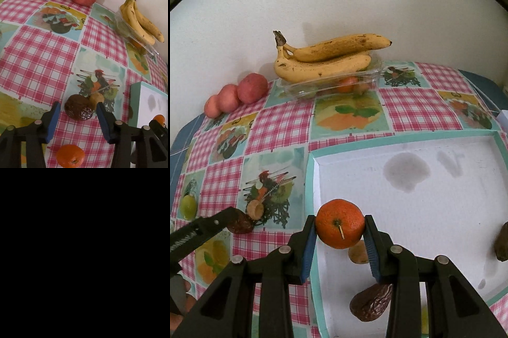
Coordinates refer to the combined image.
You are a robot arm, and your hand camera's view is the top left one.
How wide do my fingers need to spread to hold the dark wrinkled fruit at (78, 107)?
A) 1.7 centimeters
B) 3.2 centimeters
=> B) 3.2 centimeters
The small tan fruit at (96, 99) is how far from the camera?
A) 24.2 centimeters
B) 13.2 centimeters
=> B) 13.2 centimeters
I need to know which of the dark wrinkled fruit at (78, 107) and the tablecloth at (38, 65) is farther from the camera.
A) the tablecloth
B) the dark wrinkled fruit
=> A) the tablecloth
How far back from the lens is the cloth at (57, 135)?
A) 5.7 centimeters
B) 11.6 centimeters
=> B) 11.6 centimeters
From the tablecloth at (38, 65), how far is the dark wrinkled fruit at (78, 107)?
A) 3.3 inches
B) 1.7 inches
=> A) 3.3 inches
